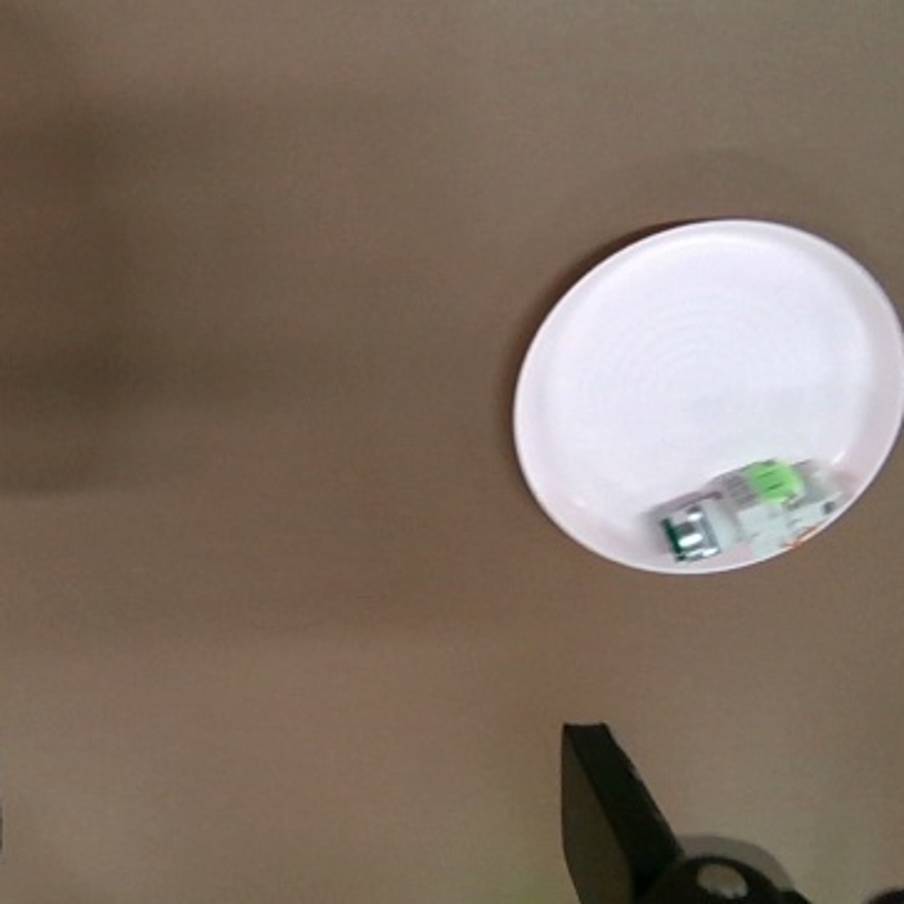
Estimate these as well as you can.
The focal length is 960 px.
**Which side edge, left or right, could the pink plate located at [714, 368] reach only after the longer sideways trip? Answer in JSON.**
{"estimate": "left"}

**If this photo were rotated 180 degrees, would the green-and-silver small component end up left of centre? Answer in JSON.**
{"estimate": "yes"}

